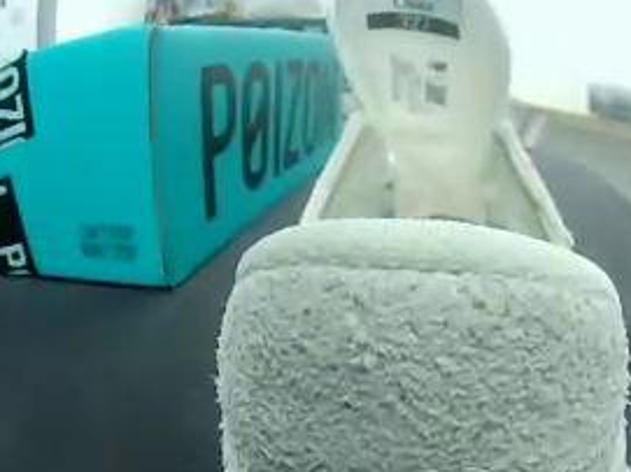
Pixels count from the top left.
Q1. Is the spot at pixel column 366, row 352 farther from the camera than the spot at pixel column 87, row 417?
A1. Nope

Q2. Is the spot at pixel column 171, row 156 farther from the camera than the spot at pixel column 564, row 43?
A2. Nope

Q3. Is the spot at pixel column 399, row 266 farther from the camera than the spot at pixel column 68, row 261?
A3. Nope

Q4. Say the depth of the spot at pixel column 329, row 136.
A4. About 582 millimetres

